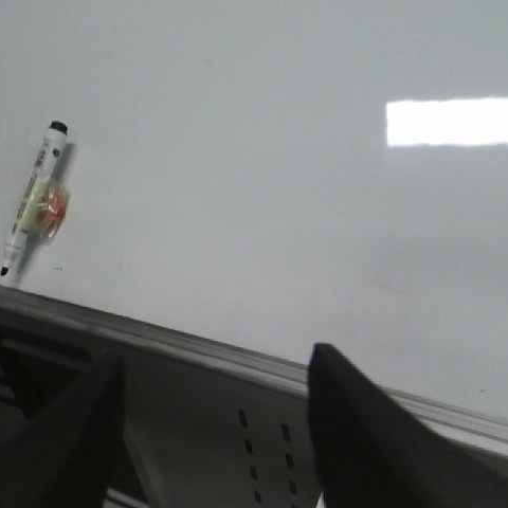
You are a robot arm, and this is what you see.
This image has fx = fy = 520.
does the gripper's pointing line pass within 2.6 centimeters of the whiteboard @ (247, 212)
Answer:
nope
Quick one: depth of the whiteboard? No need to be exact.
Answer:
36 centimeters
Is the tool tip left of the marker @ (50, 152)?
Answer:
nope
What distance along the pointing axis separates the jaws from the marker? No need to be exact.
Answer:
31 centimeters
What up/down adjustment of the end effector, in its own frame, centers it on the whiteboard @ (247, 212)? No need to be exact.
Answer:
3 centimeters down
